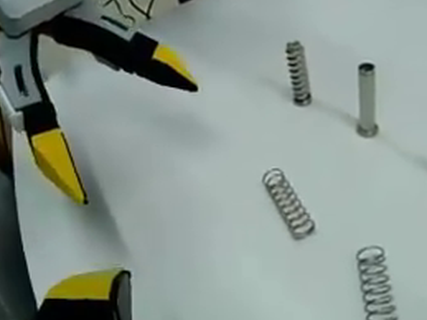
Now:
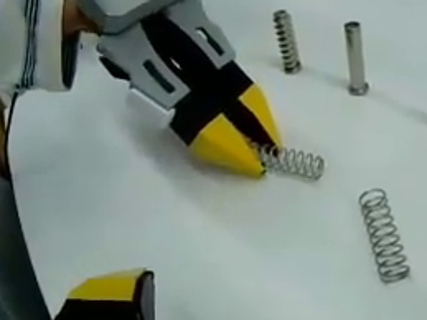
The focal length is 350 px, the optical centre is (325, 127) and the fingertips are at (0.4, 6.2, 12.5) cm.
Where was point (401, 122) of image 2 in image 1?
[407, 172]
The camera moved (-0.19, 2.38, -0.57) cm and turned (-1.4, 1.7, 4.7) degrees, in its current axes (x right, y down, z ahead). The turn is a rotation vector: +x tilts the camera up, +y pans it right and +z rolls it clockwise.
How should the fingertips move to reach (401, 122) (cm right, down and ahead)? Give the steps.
In image 1: (407, 172)
Lens distortion: small
With the camera's turn undone = (407, 172) rotated by (1.4, -1.7, -4.7) degrees = (399, 157)
Shift in y = 157 - 122 = 35 px
Pixels from centre = 157 - 127 = 30 px
Depth = (focal length · move down - pixels from centre · move ahead) / shift = (350 · 2.38 - 30 · (-0.57)) / 35 = (833 - (-17.1)) / 35 = 850.1 / 35 = 24.3 cm
Right of the camera = (x - centre x) · depth / focal length = (401 - 325) · 24.3 / 350 = 5.3 cm
Down from the camera = (y - centre y) · depth / focal length = (122 - 127) · 24.3 / 350 = -0.3 cm
Offset = (right, down, depth) - fingertips = (5.3, -0.3, 24.3) - (0.4, 6.2, 12.5) = (4.9, -6.5, 11.8) cm
Between the fingers? no
